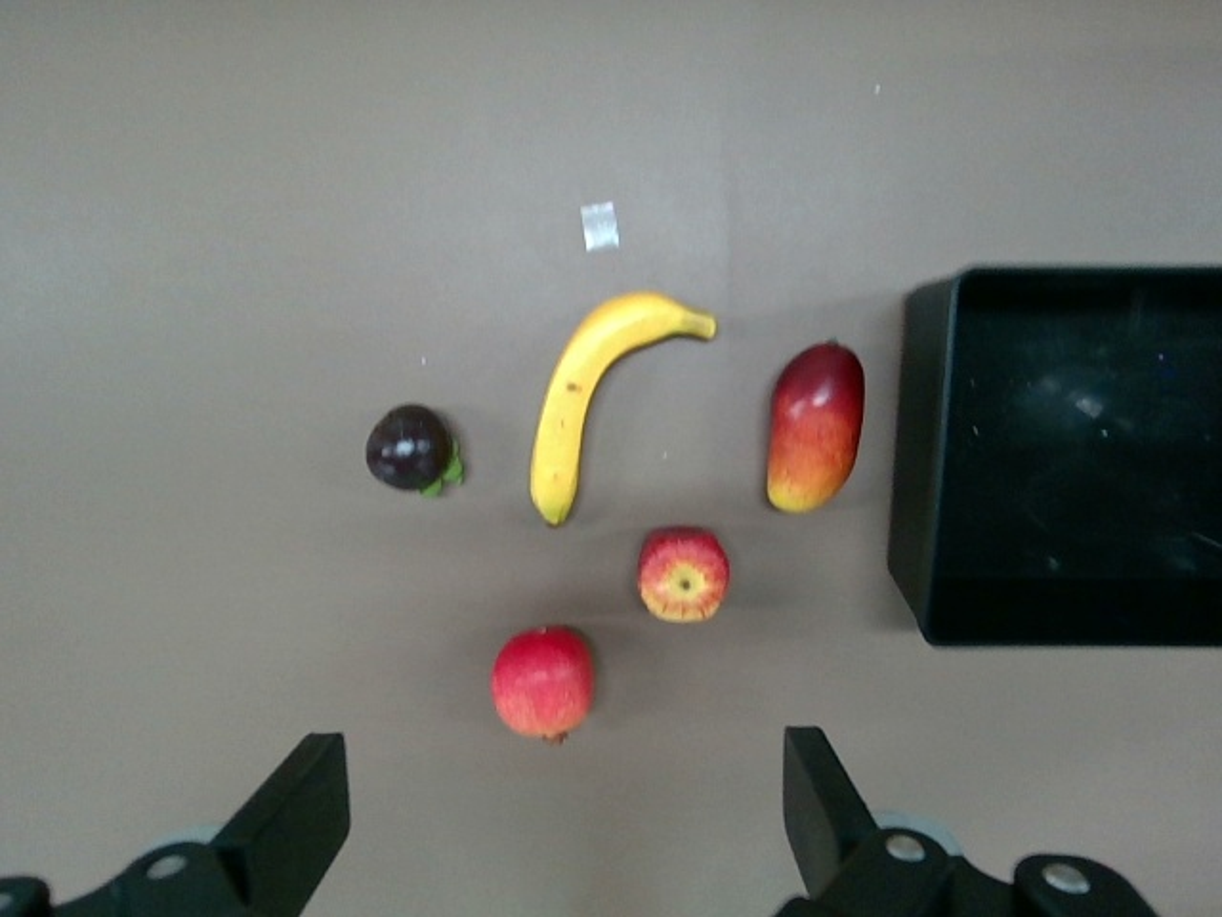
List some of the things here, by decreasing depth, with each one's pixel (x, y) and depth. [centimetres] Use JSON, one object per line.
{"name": "black plastic bin", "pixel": [1058, 457], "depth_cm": 55.1}
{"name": "red pomegranate", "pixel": [541, 682], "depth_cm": 52.3}
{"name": "red apple", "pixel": [682, 570], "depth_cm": 51.2}
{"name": "yellow banana", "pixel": [631, 321], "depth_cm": 51.0}
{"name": "red apple", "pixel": [820, 396], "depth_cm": 49.5}

